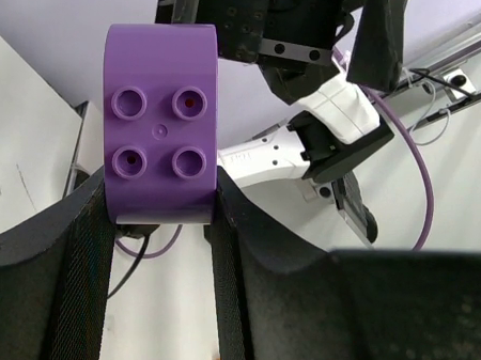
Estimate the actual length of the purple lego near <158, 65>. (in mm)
57 mm
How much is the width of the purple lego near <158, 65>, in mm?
31 mm
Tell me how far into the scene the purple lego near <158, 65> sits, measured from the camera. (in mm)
113 mm
